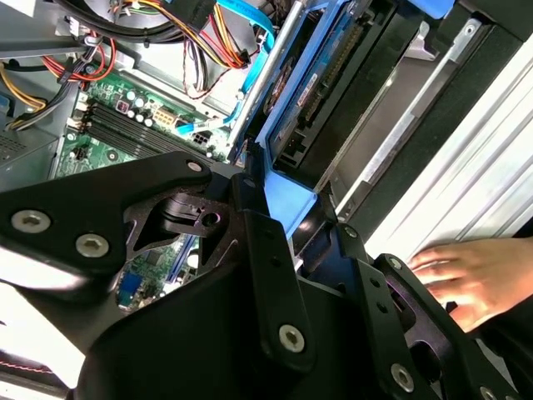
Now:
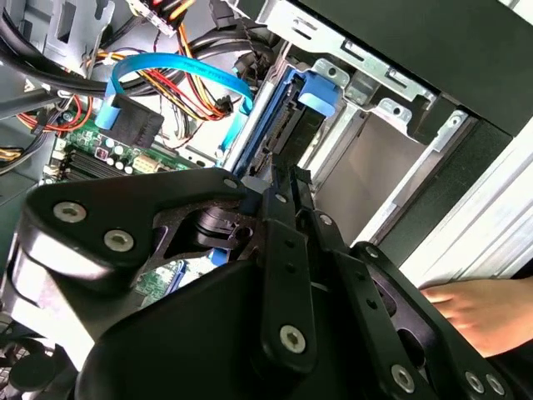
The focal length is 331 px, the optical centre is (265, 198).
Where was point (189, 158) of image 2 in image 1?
[206, 113]
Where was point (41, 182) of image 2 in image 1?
[61, 139]
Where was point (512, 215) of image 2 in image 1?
[514, 173]
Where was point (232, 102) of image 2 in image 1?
[249, 55]
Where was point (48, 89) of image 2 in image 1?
[76, 35]
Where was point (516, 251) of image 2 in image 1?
[518, 209]
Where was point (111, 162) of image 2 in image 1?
[131, 115]
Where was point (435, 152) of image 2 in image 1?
[451, 62]
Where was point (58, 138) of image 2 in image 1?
[81, 92]
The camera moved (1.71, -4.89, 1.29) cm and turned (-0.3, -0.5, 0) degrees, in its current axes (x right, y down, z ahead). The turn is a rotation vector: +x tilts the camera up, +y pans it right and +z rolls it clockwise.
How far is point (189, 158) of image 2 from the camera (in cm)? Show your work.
In image 1: (206, 113)
Lens distortion: small
With the camera's turn undone = (206, 113) rotated by (0.3, 0.5, 0) degrees = (209, 111)
Disparity in y = 111 − 158 = -47 px
Pixels from centre = 111 − 198 = -87 px
Depth = (focal length × move down − pixels from centre × move ahead) / disparity = (331 × (-4.89) − (-87) × 1.29) / (-47) = (-1618.59 − (-112.23)) / (-47) = -1506.36 / (-47) = 32.1 cm
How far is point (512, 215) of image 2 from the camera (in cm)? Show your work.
In image 1: (514, 173)
Lens distortion: small
With the camera's turn undone = (514, 173) rotated by (0.3, 0.5, 0) degrees = (519, 171)
Disparity in y = 171 − 215 = -44 px
Pixels from centre = 171 − 198 = -27 px
Depth = (focal length × move down − pixels from centre × move ahead) / disparity = (331 × (-4.89) − (-27) × 1.29) / (-44) = (-1618.59 − (-34.83)) / (-44) = -1583.76 / (-44) = 36.0 cm
